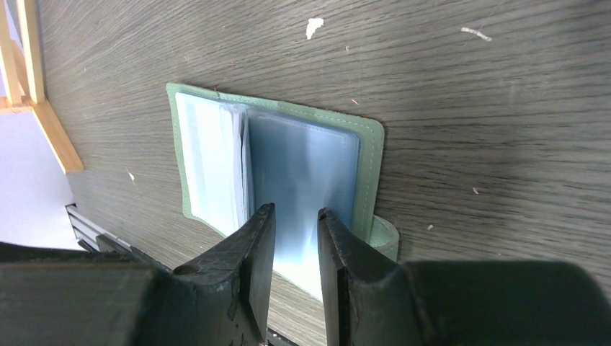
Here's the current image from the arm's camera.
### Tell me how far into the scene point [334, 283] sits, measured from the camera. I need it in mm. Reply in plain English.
Around 81 mm.

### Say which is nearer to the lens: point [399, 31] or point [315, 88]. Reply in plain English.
I'd say point [399, 31].

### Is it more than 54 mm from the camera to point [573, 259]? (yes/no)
Yes

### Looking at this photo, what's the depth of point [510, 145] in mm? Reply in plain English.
Its depth is about 97 mm.

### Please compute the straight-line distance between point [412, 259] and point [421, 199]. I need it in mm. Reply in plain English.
Close to 28 mm.

